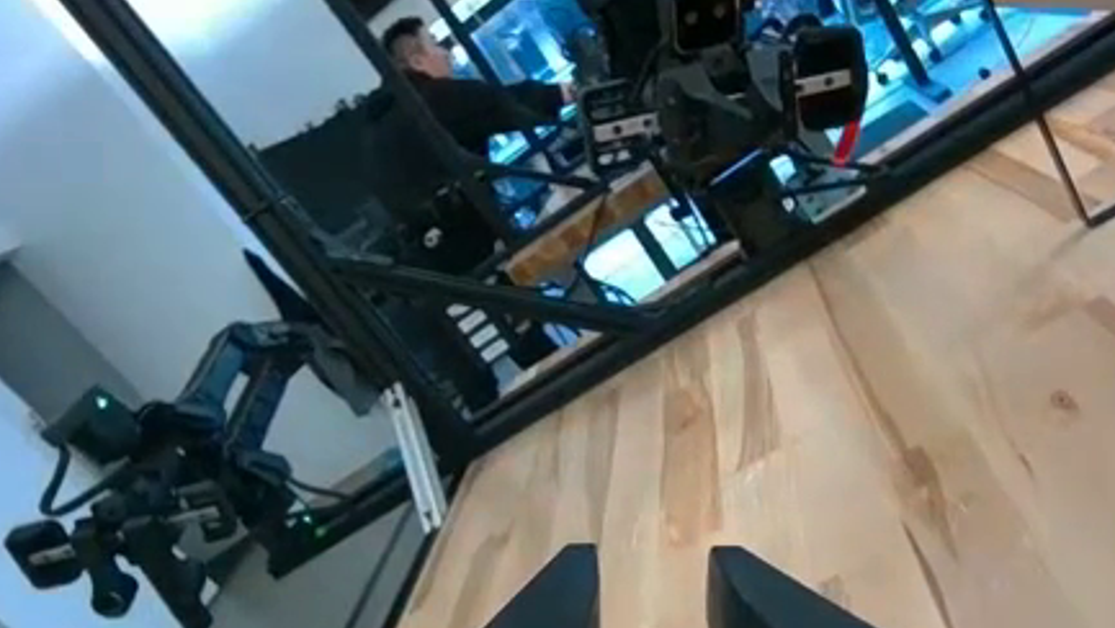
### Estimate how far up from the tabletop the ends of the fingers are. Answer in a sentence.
I'd estimate 17.5 cm.

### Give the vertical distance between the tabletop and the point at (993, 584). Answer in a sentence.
Its height is 0.0 cm.

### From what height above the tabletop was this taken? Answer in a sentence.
It's 23.2 cm up.

